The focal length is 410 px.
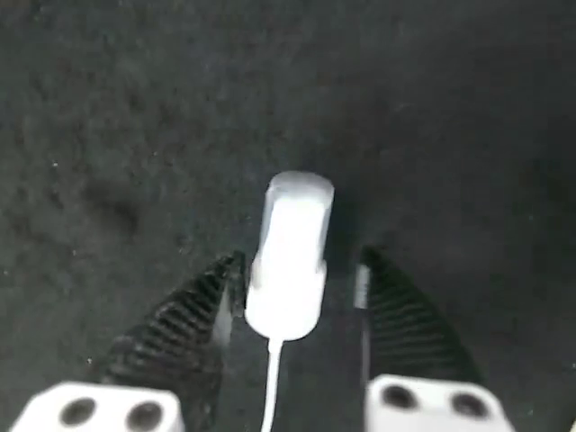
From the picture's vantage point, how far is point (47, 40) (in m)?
0.107

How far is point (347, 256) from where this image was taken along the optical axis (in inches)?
5.08

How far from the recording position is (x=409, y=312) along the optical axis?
0.102 m

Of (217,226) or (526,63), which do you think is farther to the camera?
(217,226)

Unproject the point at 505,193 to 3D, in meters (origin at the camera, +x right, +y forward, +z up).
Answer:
(0.063, 0.116, 0.005)

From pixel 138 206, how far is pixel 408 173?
0.269ft

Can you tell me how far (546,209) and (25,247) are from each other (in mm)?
164

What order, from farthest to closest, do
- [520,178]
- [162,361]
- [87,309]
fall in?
[87,309]
[520,178]
[162,361]

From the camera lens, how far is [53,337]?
15.4 cm

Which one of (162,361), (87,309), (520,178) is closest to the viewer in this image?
(162,361)

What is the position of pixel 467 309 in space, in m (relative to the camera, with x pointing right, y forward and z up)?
(0.060, 0.133, -0.032)

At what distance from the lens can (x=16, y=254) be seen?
0.139m

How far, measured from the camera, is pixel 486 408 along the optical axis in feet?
0.250

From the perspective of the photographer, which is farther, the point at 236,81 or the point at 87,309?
the point at 87,309

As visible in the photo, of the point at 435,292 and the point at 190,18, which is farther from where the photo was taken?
the point at 435,292

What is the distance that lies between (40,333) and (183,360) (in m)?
0.093

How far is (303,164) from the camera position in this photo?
11.7 cm

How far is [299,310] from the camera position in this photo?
4.75 inches

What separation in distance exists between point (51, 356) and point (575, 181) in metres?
0.188

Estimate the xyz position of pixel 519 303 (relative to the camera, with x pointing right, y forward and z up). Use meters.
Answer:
(0.075, 0.131, -0.029)

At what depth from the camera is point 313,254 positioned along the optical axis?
11.3cm

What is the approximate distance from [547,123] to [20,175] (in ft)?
0.498
